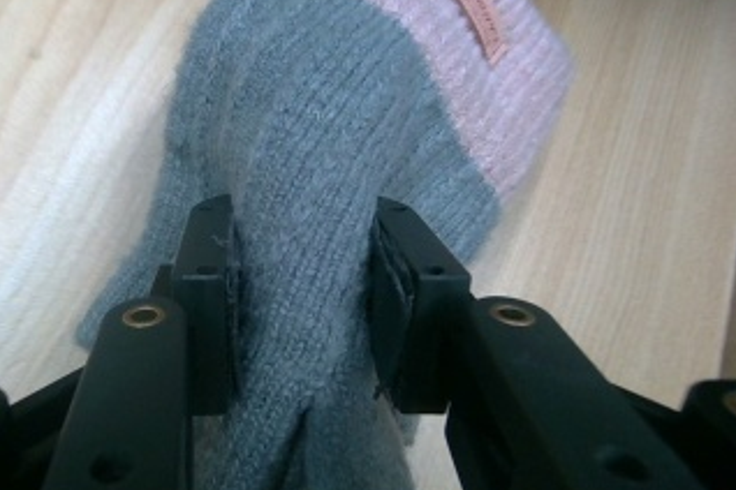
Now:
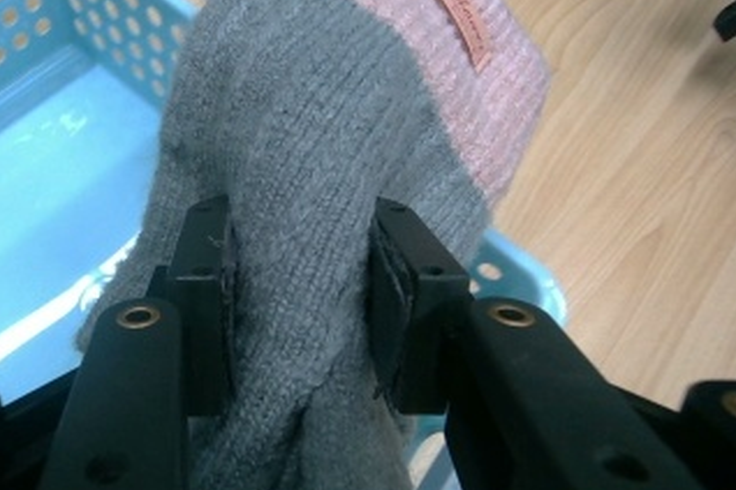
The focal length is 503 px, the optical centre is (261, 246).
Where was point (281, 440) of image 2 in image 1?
moved
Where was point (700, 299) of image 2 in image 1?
hidden
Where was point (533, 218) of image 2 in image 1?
[110, 229]
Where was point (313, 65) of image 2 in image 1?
moved
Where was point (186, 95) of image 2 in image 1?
moved
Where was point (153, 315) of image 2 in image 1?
on the gripper
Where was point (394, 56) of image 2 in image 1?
moved
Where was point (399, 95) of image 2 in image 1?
moved
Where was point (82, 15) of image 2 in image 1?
out of view
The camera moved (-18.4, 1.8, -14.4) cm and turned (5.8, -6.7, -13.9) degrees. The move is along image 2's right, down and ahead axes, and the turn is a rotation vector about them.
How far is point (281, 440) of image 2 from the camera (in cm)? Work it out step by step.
In image 1: it moved, so can't triangulate
Depth by eye ~ 9.1 cm
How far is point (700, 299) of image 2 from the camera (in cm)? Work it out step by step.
In image 1: hidden, so can't triangulate
Depth by eye ~ 28.1 cm
